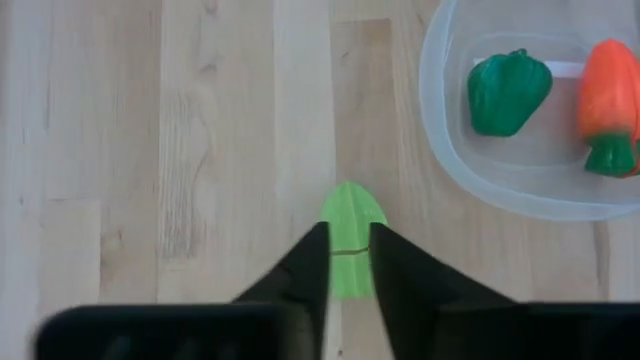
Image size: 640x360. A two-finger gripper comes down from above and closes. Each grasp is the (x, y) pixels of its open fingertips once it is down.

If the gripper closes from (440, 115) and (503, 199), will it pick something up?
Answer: No

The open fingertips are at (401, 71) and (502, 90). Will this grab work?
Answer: No

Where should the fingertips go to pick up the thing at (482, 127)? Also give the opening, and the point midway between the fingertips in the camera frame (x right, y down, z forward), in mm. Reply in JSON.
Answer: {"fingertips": [[464, 58], [528, 141]], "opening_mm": 75, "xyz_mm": [124, -60, 231]}

